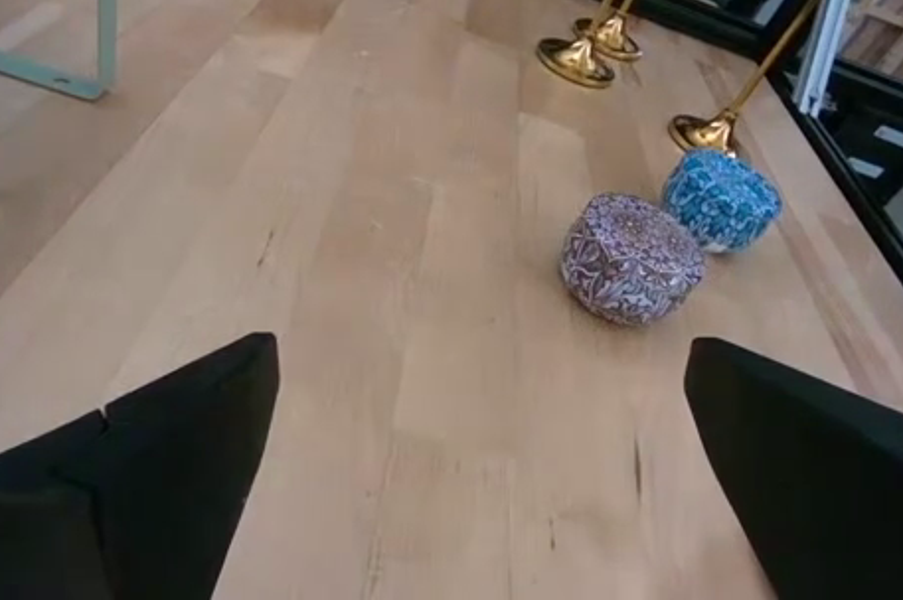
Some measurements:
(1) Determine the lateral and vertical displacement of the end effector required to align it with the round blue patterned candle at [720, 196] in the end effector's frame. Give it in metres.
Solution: Right: 0.161 m / down: 0.040 m.
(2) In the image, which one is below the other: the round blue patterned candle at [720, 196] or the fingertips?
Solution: The fingertips.
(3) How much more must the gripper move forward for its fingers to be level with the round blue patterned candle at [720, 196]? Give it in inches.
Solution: 10.2 in.
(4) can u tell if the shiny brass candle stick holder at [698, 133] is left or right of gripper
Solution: Right.
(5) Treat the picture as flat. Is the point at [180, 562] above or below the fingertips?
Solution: Below.
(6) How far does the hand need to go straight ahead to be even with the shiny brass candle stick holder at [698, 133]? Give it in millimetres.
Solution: 396 mm.
